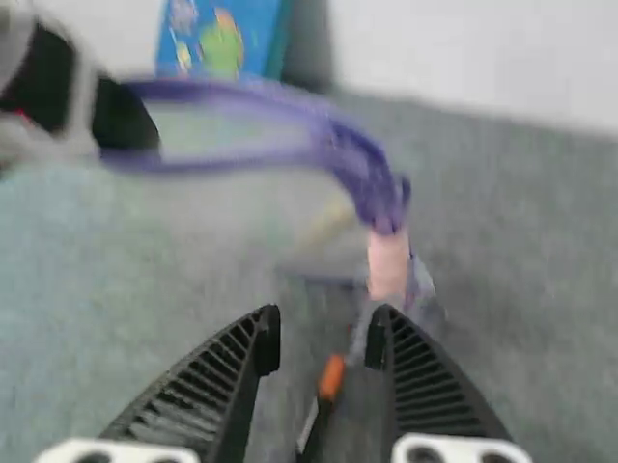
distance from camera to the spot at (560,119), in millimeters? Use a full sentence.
The range from the camera to the spot at (560,119) is 421 mm.
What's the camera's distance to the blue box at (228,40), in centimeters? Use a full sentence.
The range from the camera to the blue box at (228,40) is 48.6 cm.
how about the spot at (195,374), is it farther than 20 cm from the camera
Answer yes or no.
no
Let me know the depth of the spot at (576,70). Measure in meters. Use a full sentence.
The camera sees the spot at (576,70) at a depth of 0.383 m.
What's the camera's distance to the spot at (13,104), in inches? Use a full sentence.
The spot at (13,104) sits 4.3 in from the camera.
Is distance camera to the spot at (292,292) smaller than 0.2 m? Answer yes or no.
no
